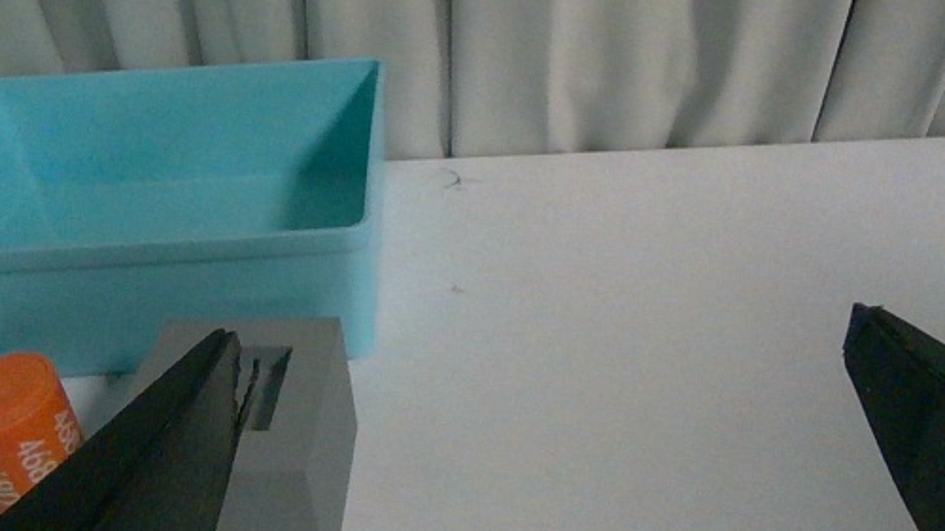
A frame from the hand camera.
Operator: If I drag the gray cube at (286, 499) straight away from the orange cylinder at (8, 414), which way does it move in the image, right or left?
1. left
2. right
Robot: 2. right
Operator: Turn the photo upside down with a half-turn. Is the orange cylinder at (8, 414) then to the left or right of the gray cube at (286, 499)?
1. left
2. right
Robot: 2. right
